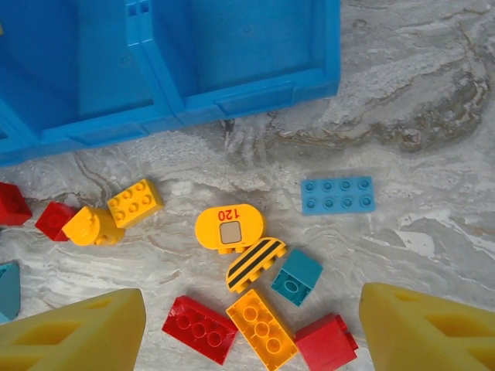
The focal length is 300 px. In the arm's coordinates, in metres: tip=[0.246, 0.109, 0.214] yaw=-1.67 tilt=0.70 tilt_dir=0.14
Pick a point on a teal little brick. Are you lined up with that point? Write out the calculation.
Teal little brick: at (292, 280)
Going straight down, the gripper lands at: (290, 273)
Gap right in the image ≈ 0.001 m
Gap up in the image ≈ -0.006 m
Image right, in the arm's axes = (cos(yaw), sin(yaw)) = (cos(-1.67), sin(-1.67)) = (-0.099, -0.995)
Image up, in the arm's axes = (-sin(yaw), cos(yaw)) = (0.995, -0.099)
Move = gap right × image right + gap up × image up = 0.001 × (-0.099, -0.995) + (-0.006) × (0.995, -0.099) = (-0.006, 0.000) m
Target = tip + move = (0.246, 0.109) + (-0.006, 0.000) = (0.240, 0.109) m
Distance to move = √((-0.006)² + 0.000²) = 0.006 m
Lined up (within 0.02 m)? 0.006 < 0.02, so yes
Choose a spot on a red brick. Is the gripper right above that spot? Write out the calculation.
Red brick: at (199, 328)
Going straight down, the gripper lands at: (290, 273)
Gap right in the image ≈ -0.085 m
Gap up in the image ≈ -0.048 m
Image right, in the arm's axes = (cos(yaw), sin(yaw)) = (cos(-1.67), sin(-1.67)) = (-0.099, -0.995)
Image up, in the arm's axes = (-sin(yaw), cos(yaw)) = (0.995, -0.099)
Move = gap right × image right + gap up × image up = -0.085 × (-0.099, -0.995) + (-0.048) × (0.995, -0.099) = (-0.039, 0.089) m
Target = tip + move = (0.246, 0.109) + (-0.039, 0.089) = (0.207, 0.198) m
Distance to move = √((-0.039)² + 0.089²) = 0.097 m
Lined up (within 0.02 m)? 0.097 ≥ 0.02, so no
